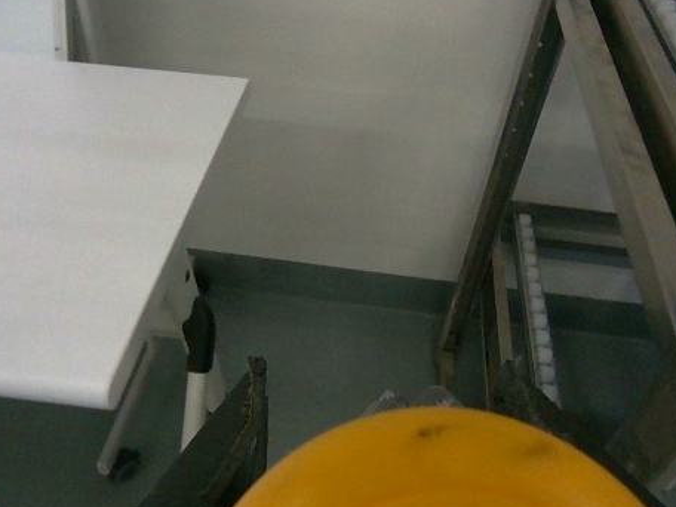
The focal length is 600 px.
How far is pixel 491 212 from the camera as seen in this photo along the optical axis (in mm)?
1048

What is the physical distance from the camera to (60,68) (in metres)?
0.749

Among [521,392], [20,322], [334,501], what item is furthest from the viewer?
[20,322]

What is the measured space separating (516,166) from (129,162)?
2.106ft

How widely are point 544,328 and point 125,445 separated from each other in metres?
0.829

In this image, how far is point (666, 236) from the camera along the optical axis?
19.57 inches

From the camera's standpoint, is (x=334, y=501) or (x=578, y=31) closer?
(x=334, y=501)

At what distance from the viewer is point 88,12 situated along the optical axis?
78.0cm

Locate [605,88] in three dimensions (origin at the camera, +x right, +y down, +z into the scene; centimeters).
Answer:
(28.8, -17.8, 64.4)

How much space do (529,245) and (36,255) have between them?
94.7cm

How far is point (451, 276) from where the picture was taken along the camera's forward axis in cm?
140.8

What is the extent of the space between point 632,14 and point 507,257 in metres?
0.575

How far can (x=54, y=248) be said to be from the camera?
0.500m

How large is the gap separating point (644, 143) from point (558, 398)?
1.700 ft

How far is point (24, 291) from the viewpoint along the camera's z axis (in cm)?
46.0

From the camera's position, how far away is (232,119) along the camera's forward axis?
68.7 cm

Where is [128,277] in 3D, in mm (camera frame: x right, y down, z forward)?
(-170, 20, 478)

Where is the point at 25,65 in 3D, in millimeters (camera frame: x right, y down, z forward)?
(-398, -239, 748)

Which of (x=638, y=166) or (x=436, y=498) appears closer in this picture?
(x=436, y=498)

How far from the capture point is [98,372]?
406 millimetres

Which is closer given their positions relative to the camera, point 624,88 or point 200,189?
point 200,189

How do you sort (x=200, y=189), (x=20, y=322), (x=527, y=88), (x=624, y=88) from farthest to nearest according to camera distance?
(x=527, y=88) → (x=624, y=88) → (x=200, y=189) → (x=20, y=322)

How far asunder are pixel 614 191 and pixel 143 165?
46.1 centimetres
